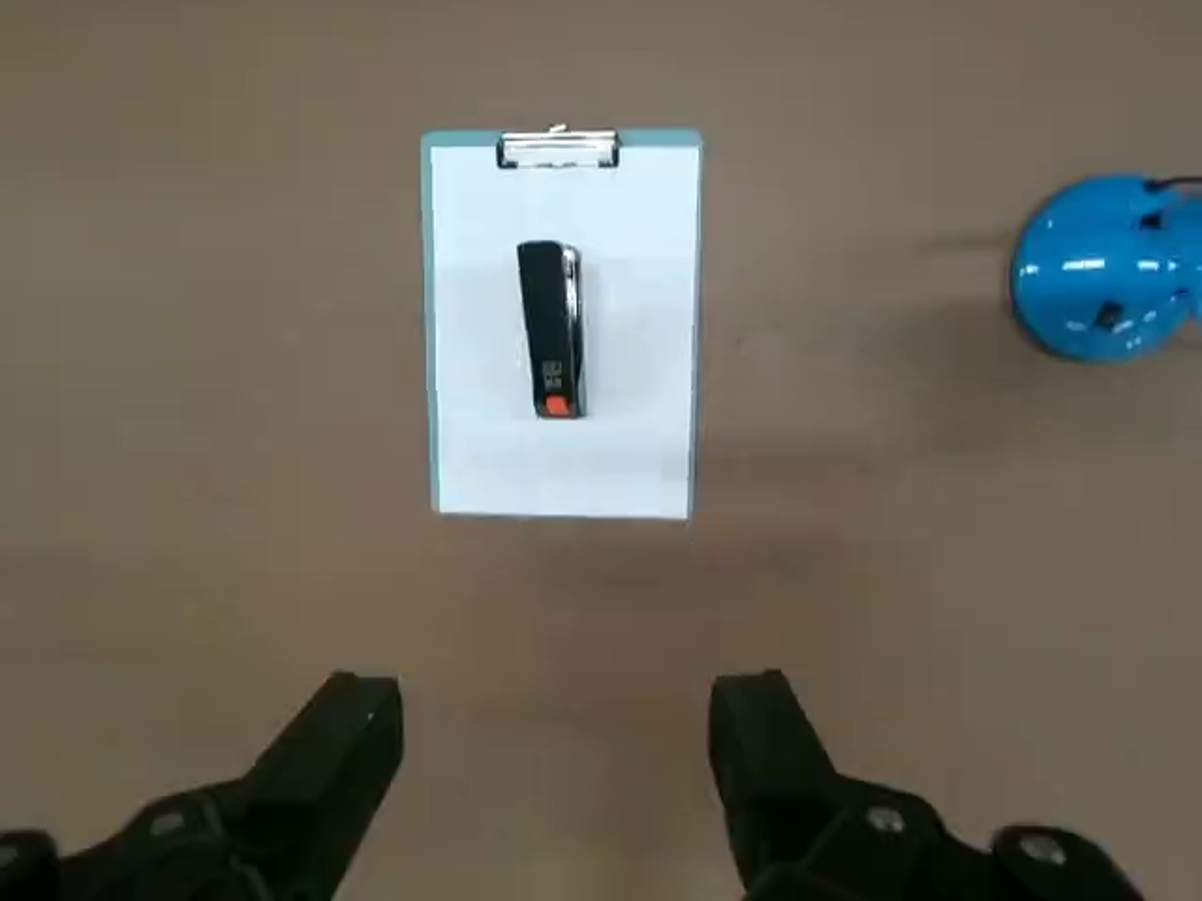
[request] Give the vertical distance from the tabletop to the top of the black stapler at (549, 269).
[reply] 7.6 centimetres.
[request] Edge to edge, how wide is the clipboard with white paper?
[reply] 22.1 centimetres.
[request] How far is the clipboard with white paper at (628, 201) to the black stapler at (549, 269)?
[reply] 10.5 centimetres.
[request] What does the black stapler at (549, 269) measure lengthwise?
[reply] 12.8 centimetres.
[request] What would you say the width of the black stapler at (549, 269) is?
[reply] 4.0 centimetres.
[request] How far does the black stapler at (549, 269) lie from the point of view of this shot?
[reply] 51.1 centimetres.
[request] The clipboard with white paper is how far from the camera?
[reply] 56.7 centimetres.
